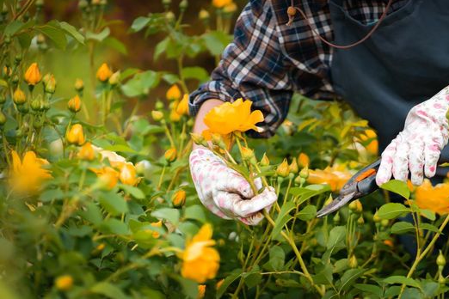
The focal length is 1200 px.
the pruning shears z distance from camera - 1.59 m
nearer the camera, the white gardening glove at pixel (423,137) or the spot at (289,68) - the white gardening glove at pixel (423,137)
far object the spot at (363,98) vs the spot at (70,184) - the spot at (363,98)
range to the spot at (284,3) - 1.88 m
true distance the white gardening glove at pixel (423,137) to the pruning shears at pixel (353,188) - 0.12 m
